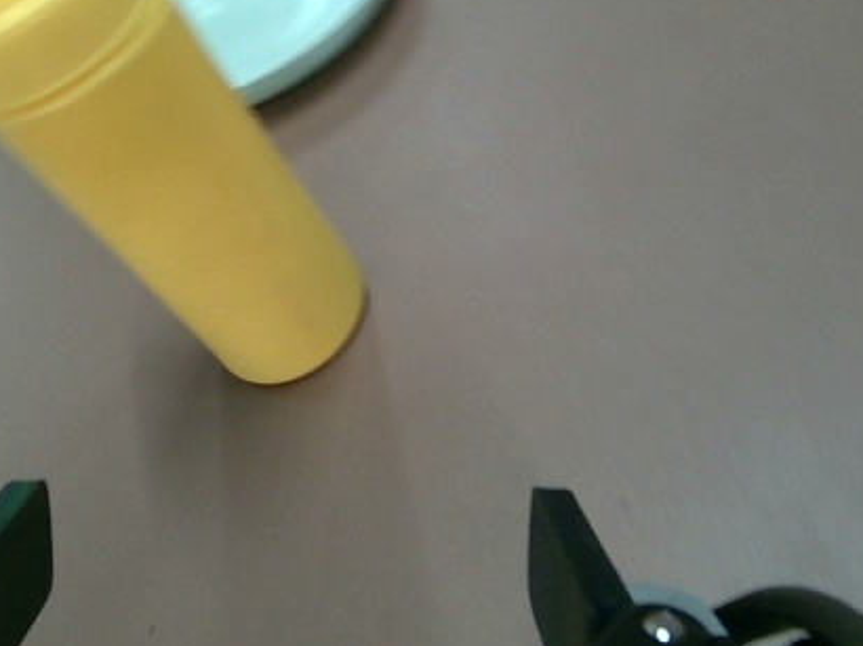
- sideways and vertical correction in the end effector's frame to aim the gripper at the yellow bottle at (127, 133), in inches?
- You'd move 1.9in left and 2.9in up.
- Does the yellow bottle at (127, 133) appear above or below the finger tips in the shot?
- In the shot, the yellow bottle at (127, 133) is above the finger tips.
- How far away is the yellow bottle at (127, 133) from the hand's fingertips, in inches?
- The yellow bottle at (127, 133) is 4.3in away.
